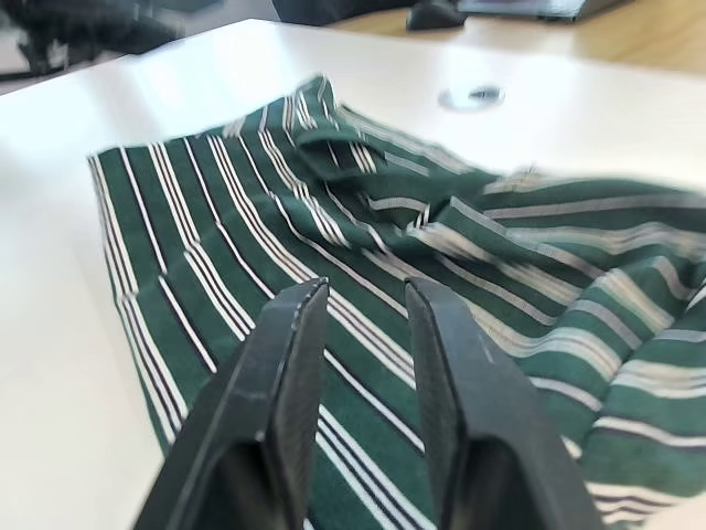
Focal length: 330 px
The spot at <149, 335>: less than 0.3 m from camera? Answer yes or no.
Yes.

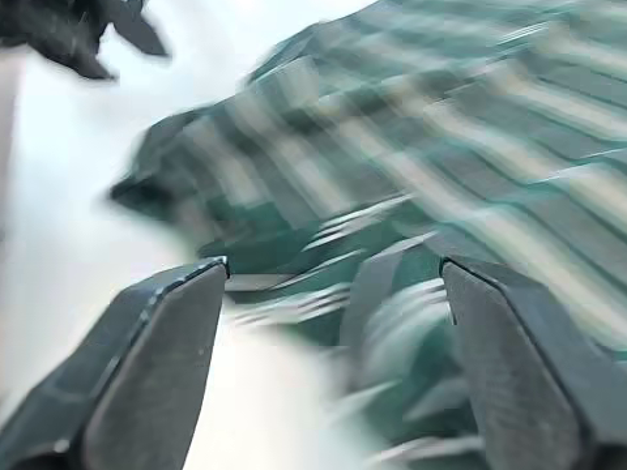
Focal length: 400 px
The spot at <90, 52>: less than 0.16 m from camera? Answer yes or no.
No.

